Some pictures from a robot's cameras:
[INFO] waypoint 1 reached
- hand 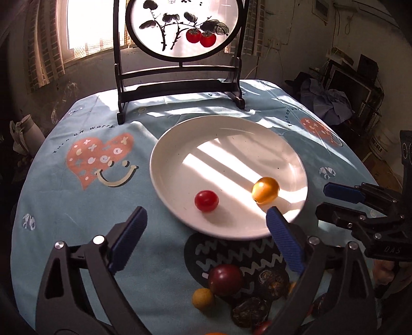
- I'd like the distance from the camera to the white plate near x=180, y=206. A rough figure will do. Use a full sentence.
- The camera's distance to the white plate near x=180, y=206 comes out to 195 mm.
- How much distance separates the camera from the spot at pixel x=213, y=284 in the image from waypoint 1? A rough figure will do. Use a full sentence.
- Along the camera's viewing axis, the spot at pixel x=213, y=284 in the image from waypoint 1 is 126 mm out.
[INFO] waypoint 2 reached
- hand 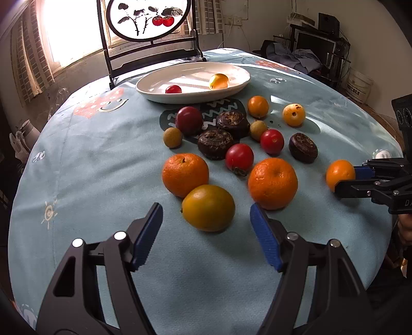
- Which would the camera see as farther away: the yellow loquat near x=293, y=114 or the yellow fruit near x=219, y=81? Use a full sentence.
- Between the yellow loquat near x=293, y=114 and the yellow fruit near x=219, y=81, the more distant from the lens is the yellow fruit.
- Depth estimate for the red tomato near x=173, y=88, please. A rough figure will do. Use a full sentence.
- The red tomato near x=173, y=88 appears at a camera distance of 265 mm.
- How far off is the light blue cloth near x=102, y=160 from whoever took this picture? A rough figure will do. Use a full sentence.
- Measured from the camera, the light blue cloth near x=102, y=160 is 190 mm away.
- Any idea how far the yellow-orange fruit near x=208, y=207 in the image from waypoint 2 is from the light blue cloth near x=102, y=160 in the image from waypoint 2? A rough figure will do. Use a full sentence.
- From the yellow-orange fruit near x=208, y=207 in the image from waypoint 2 to the light blue cloth near x=102, y=160 in the image from waypoint 2 it is 172 mm.
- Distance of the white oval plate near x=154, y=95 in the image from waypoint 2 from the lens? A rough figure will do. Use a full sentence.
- Relative to the camera, the white oval plate near x=154, y=95 in the image from waypoint 2 sits at a depth of 241 mm.
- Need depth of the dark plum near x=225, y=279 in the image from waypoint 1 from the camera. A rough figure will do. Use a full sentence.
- The estimated depth of the dark plum near x=225, y=279 in the image from waypoint 1 from the camera is 125 mm.
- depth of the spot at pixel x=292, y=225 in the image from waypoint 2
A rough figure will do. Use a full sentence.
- The range from the camera to the spot at pixel x=292, y=225 in the image from waypoint 2 is 122 mm.
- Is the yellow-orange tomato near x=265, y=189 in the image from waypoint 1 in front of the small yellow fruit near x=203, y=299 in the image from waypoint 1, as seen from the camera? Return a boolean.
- false
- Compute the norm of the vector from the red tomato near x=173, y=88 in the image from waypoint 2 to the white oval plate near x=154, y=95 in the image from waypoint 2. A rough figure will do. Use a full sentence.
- A straight line from the red tomato near x=173, y=88 in the image from waypoint 2 to the white oval plate near x=154, y=95 in the image from waypoint 2 would be 42 mm long.
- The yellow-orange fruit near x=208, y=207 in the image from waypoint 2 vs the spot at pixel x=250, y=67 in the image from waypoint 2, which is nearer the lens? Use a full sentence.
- Between the yellow-orange fruit near x=208, y=207 in the image from waypoint 2 and the spot at pixel x=250, y=67 in the image from waypoint 2, the one that comes first in depth is the yellow-orange fruit near x=208, y=207 in the image from waypoint 2.
